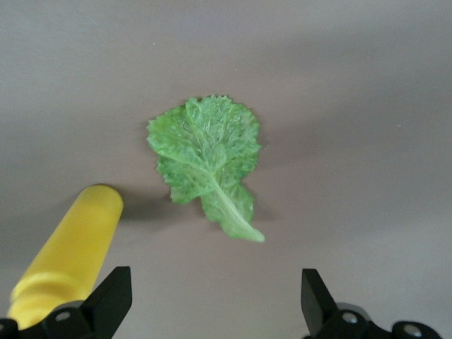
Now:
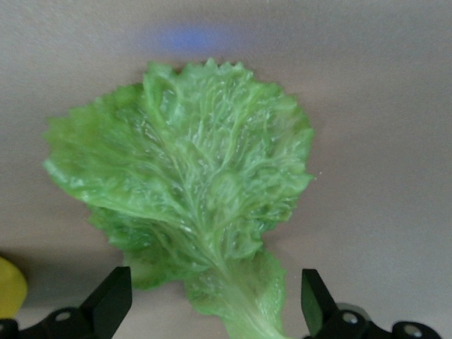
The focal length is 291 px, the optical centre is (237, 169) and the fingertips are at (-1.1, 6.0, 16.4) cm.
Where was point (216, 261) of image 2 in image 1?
[217, 186]
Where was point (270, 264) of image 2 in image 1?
[244, 194]
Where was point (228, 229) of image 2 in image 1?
[223, 173]
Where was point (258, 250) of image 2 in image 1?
[237, 185]
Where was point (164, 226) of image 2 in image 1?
[192, 171]
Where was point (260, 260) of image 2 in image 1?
[239, 191]
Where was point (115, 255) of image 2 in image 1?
[166, 189]
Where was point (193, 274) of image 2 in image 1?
[206, 193]
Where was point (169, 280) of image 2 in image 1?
[194, 197]
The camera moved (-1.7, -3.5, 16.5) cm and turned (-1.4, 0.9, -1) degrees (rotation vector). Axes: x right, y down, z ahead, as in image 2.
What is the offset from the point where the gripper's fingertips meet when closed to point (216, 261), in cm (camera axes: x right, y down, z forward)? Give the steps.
In image 1: (217, 186)
Lens distortion: small
With the camera's turn undone = (217, 186) rotated by (1.4, -0.9, 1) degrees = (212, 178)
Disparity in y = 178 - 261 = -83 px
Pixels from centre = 178 - 169 = 9 px
Depth = (focal length * move down - pixels from centre * move ahead) / disparity = (291 * (-3.5) - 9 * 16.5) / (-83) = (-1018.5 - 148.5) / (-83) = -1167 / (-83) = 14.1 cm
Right of the camera = (x - centre x) * depth / focal length = (216 - 237) * 14.1 / 291 = -1.0 cm
Down from the camera = (y - centre y) * depth / focal length = (261 - 169) * 14.1 / 291 = 4.5 cm
Offset = (right, down, depth) - fingertips = (-1.0, 4.5, 14.1) - (-1.1, 6.0, 16.4) = (0.1, -1.5, -2.3) cm
Between the fingers? maybe
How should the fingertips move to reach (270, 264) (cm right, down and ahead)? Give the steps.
In image 1: (244, 194)
Lens distortion: small
With the camera's turn undone = (244, 194) rotated by (1.4, -0.9, 1) degrees = (239, 187)
Disparity in y = 187 - 264 = -77 px
Pixels from centre = 187 - 169 = 18 px
Depth = (focal length * move down - pixels from centre * move ahead) / disparity = (291 * (-3.5) - 18 * 16.5) / (-77) = (-1018.5 - 297) / (-77) = -1315.5 / (-77) = 17.1 cm
Right of the camera = (x - centre x) * depth / focal length = (270 - 237) * 17.1 / 291 = 1.9 cm
Down from the camera = (y - centre y) * depth / focal length = (264 - 169) * 17.1 / 291 = 5.6 cm
Offset = (right, down, depth) - fingertips = (1.9, 5.6, 17.1) - (-1.1, 6.0, 16.4) = (3.0, -0.4, 0.7) cm
Between the fingers? maybe
